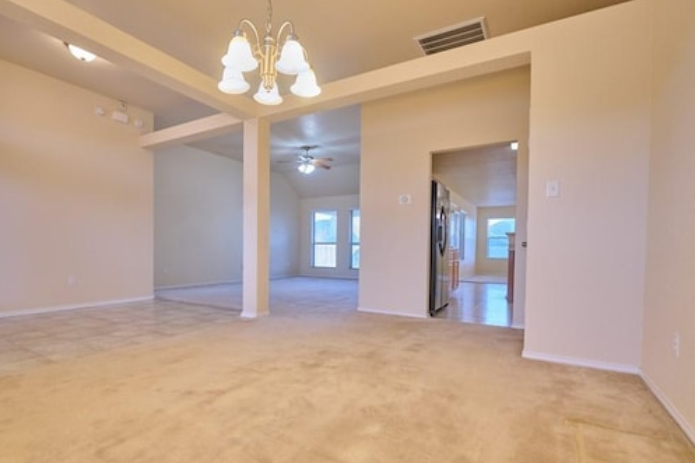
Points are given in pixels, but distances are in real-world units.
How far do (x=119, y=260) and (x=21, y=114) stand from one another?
7.62ft

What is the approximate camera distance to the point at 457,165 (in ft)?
24.0

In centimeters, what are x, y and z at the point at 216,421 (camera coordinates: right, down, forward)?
(-68, 97, 172)

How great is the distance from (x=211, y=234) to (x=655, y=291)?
25.7ft

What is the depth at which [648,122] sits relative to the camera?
279cm

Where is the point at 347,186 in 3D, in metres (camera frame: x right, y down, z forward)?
(-0.06, -1.23, 10.42)

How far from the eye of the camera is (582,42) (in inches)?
119

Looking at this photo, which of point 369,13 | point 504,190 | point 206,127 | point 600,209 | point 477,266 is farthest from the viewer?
point 477,266

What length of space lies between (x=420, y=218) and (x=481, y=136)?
1.18 metres

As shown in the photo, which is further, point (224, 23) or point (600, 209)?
point (224, 23)

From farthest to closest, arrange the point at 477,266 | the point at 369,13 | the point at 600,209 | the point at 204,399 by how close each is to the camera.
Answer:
1. the point at 477,266
2. the point at 369,13
3. the point at 600,209
4. the point at 204,399

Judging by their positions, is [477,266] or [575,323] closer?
[575,323]

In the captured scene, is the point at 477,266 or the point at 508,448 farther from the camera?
the point at 477,266

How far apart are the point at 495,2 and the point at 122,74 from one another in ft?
14.5

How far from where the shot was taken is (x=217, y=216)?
849 cm

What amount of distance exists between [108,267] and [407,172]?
15.6 feet

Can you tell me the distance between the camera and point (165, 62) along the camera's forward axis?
133 inches

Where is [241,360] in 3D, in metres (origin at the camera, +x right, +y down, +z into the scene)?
(-0.85, 1.02, 2.72)

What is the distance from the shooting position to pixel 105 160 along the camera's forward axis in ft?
17.7

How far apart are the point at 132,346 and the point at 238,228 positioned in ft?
20.3

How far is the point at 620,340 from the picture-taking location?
110 inches

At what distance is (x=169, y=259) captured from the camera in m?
7.36

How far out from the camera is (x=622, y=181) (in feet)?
9.31
